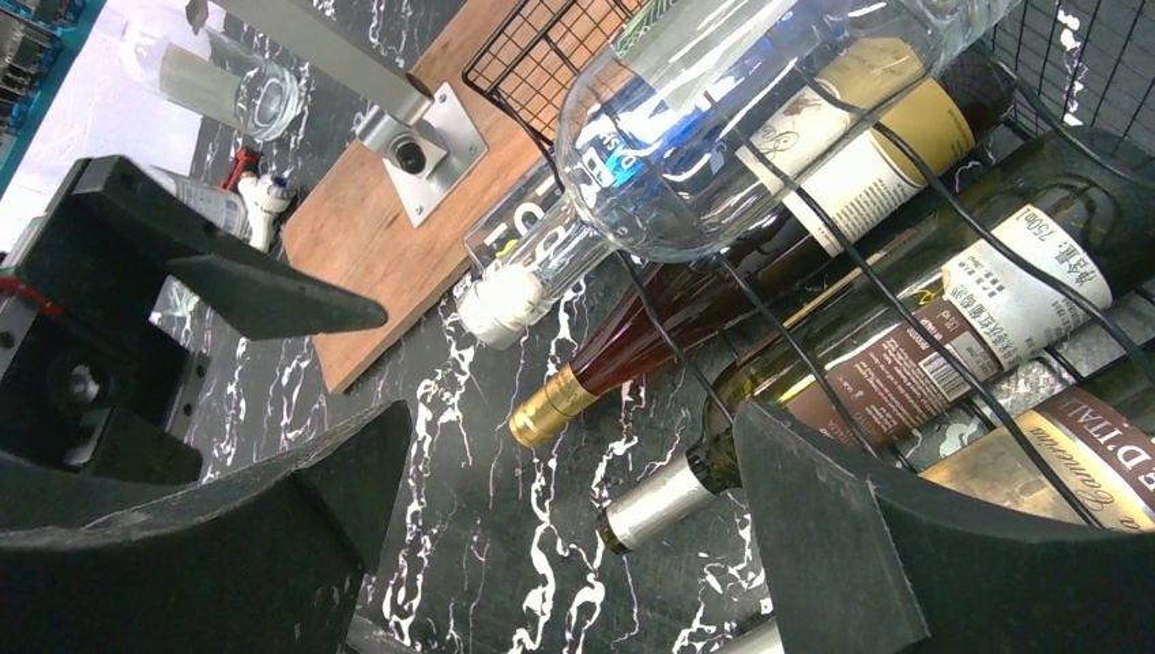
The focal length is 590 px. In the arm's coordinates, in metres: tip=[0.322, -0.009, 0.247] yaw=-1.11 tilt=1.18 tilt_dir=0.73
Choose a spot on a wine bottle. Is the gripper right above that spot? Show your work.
Wine bottle: pixel (1060, 210)
Spot straight below the gripper: (790, 442)
Offset right in the picture: about 0.128 m
Offset up in the picture: about 0.083 m
Picture right, in the arm's axes = (cos(yaw), sin(yaw)) = (cos(-1.11), sin(-1.11)) = (0.445, -0.896)
Picture up, in the arm's axes = (-sin(yaw), cos(yaw)) = (0.896, 0.445)
Move = offset right * picture right + offset up * picture up = 0.128 * (0.445, -0.896) + 0.083 * (0.896, 0.445) = (0.131, -0.078) m
Target = tip + move = (0.322, -0.009) + (0.131, -0.078) = (0.453, -0.087) m
Length of the move = sqrt(0.131^2 + (-0.078)^2) = 0.152 m
Lined up (within 0.02 m)? 0.152 >= 0.02, so no
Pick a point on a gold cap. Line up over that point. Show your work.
Gold cap: pixel (542, 414)
Spot straight below the gripper: (790, 442)
Offset right in the picture: about -0.143 m
Offset up in the picture: about 0.021 m
Picture right, in the arm's axes = (cos(yaw), sin(yaw)) = (cos(-1.11), sin(-1.11)) = (0.445, -0.896)
Picture up, in the arm's axes = (-sin(yaw), cos(yaw)) = (0.896, 0.445)
Move = offset right * picture right + offset up * picture up = -0.143 * (0.445, -0.896) + 0.021 * (0.896, 0.445) = (-0.045, 0.137) m
Target = tip + move = (0.322, -0.009) + (-0.045, 0.137) = (0.277, 0.128) m
Length of the move = sqrt((-0.045)^2 + 0.137^2) = 0.144 m
Lined up before the move (within 0.02 m)? 0.144 >= 0.02, so no
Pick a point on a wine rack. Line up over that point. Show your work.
Wine rack: pixel (1080, 78)
Spot straight below the gripper: (790, 442)
Offset right in the picture: about 0.158 m
Offset up in the picture: about 0.175 m
Picture right, in the arm's axes = (cos(yaw), sin(yaw)) = (cos(-1.11), sin(-1.11)) = (0.445, -0.896)
Picture up, in the arm's axes = (-sin(yaw), cos(yaw)) = (0.896, 0.445)
Move = offset right * picture right + offset up * picture up = 0.158 * (0.445, -0.896) + 0.175 * (0.896, 0.445) = (0.227, -0.064) m
Target = tip + move = (0.322, -0.009) + (0.227, -0.064) = (0.549, -0.073) m
Length of the move = sqrt(0.227^2 + (-0.064)^2) = 0.236 m
Lined up before the move (within 0.02 m)? 0.236 >= 0.02, so no
